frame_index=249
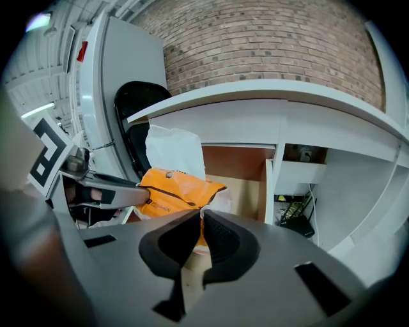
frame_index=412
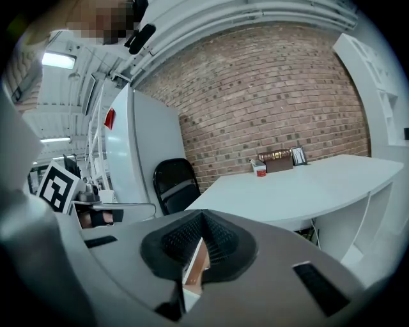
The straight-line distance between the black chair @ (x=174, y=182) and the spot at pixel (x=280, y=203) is 24.8 in.
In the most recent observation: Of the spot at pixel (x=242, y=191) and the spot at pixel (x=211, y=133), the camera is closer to the spot at pixel (x=242, y=191).
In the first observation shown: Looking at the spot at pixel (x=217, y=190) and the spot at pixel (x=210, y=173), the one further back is the spot at pixel (x=210, y=173).
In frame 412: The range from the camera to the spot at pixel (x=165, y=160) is 25.3 in.
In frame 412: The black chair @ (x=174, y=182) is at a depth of 26.5 in.
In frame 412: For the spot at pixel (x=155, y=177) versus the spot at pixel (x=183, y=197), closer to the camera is the spot at pixel (x=155, y=177).
